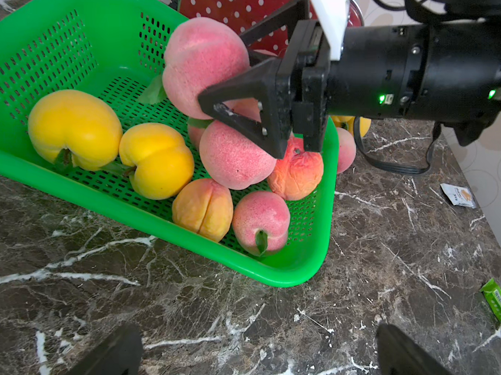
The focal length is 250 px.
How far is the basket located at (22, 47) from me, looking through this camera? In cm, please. 24.8 centimeters.
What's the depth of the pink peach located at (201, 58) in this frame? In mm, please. 196 millimeters.
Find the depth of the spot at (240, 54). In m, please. 0.206 meters.
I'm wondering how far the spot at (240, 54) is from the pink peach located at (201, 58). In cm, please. 3.3 centimeters.
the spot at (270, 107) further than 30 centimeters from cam No.
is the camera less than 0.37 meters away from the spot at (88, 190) Yes.
